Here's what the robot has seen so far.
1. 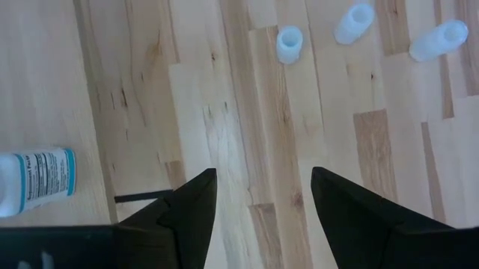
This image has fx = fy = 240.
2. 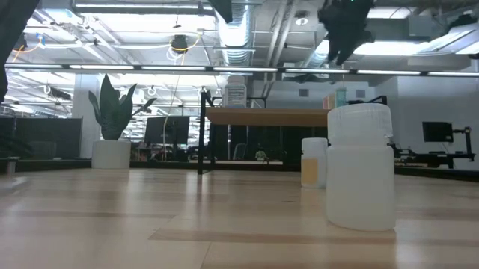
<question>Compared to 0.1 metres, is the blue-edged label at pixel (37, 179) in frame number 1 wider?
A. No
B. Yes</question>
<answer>A.</answer>
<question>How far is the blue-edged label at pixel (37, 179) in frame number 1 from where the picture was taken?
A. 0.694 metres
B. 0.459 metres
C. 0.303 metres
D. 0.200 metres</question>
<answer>D.</answer>
